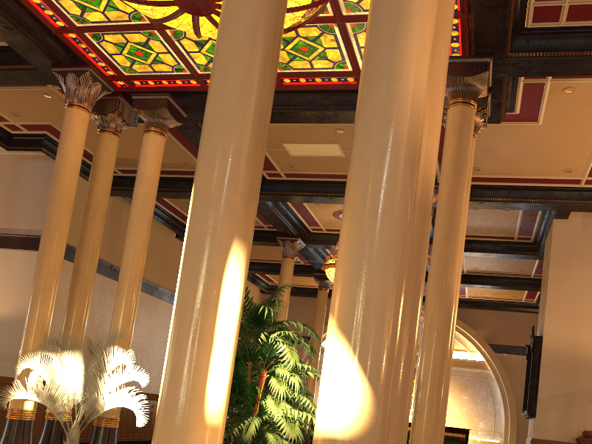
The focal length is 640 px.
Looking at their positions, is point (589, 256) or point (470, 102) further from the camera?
point (589, 256)

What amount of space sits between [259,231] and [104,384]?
9581 mm

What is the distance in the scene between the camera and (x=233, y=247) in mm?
3258

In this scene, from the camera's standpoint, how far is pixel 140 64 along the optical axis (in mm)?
10266

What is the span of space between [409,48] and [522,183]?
1008 cm

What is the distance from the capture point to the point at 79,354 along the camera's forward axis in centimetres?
981

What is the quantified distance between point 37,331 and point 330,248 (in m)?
10.1

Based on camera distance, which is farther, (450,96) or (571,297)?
(571,297)

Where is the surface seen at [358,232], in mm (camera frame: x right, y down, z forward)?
(295, 52, 3038)

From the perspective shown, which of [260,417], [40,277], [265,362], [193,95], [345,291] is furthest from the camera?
[193,95]

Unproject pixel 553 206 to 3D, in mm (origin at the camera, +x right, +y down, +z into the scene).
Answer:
(5091, -298, 12702)

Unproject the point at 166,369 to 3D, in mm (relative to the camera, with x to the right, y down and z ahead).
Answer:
(-633, 725, 3119)

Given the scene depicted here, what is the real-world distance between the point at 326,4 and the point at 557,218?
25.3 feet

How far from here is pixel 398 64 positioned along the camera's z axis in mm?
3251

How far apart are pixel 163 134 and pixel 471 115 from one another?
4842 mm

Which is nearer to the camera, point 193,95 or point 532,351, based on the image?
point 193,95

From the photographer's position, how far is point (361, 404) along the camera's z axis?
278 centimetres

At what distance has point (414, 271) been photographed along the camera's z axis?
12.4ft

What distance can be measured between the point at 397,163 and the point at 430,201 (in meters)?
0.94

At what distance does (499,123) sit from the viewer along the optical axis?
9812 millimetres

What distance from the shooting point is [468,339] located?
77.2 feet

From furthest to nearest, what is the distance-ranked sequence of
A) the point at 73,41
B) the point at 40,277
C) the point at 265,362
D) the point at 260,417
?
the point at 73,41
the point at 40,277
the point at 265,362
the point at 260,417

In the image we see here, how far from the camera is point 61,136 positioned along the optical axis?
32.3ft
